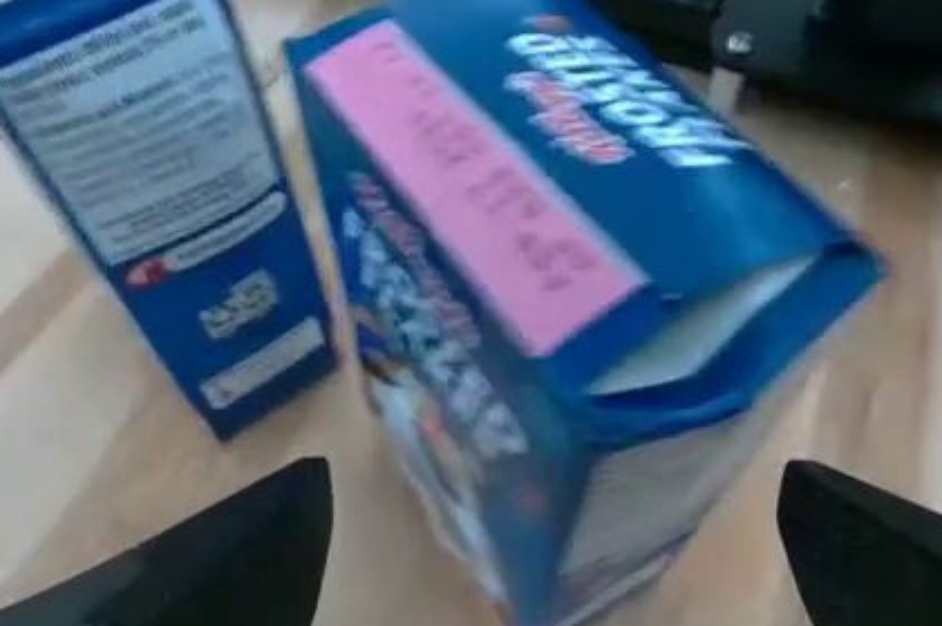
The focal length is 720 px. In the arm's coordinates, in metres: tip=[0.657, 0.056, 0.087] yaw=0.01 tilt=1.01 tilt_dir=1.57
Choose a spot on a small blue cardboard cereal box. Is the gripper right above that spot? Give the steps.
Small blue cardboard cereal box: at (549, 318)
Going straight down, the gripper lands at: (560, 488)
Error right in the image ≈ -0.005 m
Error up in the image ≈ -0.003 m
Image right, in the arm's axes = (cos(yaw), sin(yaw)) = (cos(0.01), sin(0.01)) = (1.000, 0.010)
Image up, in the arm's axes = (-sin(yaw), cos(yaw)) = (-0.010, 1.000)
Move = error right · image right + error up · image up = -0.005 · (1.000, 0.010) + (-0.003) · (-0.010, 1.000) = (-0.005, -0.003) m
New position = tip + move = (0.657, 0.056) + (-0.005, -0.003) = (0.652, 0.053) m
Length of the move = √((-0.005)² + (-0.003)²) = 0.006 m
Lined up (within 0.02 m)? 0.006 < 0.02, so yes
